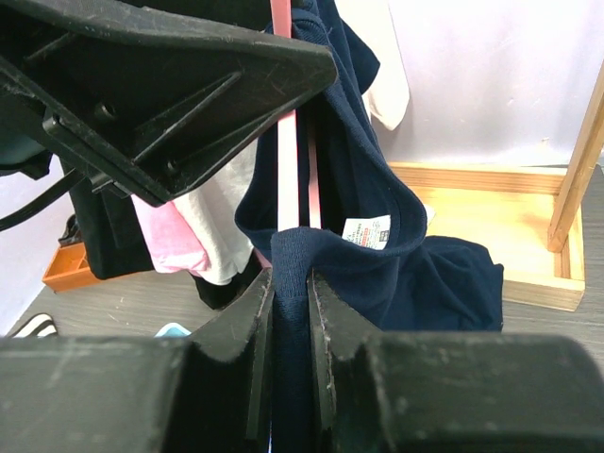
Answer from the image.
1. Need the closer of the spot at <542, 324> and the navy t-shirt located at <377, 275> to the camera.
The navy t-shirt located at <377, 275>, it seems.
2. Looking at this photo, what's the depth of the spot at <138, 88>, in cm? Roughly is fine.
The depth is 12 cm.
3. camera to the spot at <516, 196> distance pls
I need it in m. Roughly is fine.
About 0.64 m from the camera.
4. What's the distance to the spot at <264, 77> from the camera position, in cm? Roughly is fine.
Roughly 13 cm.
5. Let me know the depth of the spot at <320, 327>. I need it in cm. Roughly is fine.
The spot at <320, 327> sits about 9 cm away.
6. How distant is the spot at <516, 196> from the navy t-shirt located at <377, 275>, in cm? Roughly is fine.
Looks like 58 cm.
